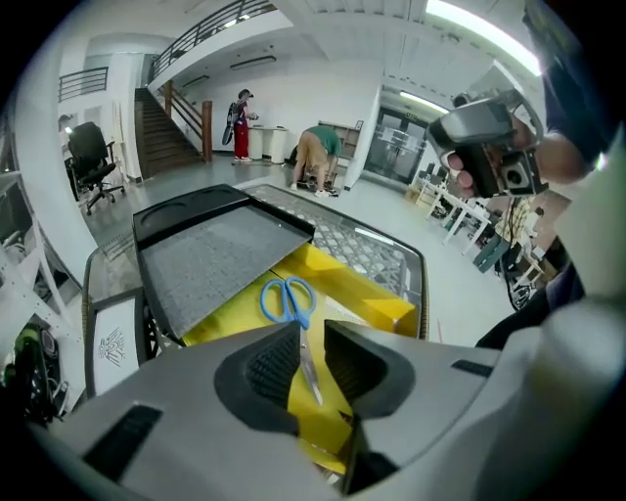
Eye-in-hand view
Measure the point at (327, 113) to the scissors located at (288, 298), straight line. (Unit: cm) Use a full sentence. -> The point at (327, 113) and the scissors located at (288, 298) are 351 centimeters apart.
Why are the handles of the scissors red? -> The handles of the scissors are blue, not red.
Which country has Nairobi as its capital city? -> Kenya.
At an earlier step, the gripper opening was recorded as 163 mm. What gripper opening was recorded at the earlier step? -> 163 mm.
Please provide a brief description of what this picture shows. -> A wide-angle view shows a gripper near a cutting tool and a yellow container, with people and furniture in a bright, white-walled indoor space behind.
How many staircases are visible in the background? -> One staircase.
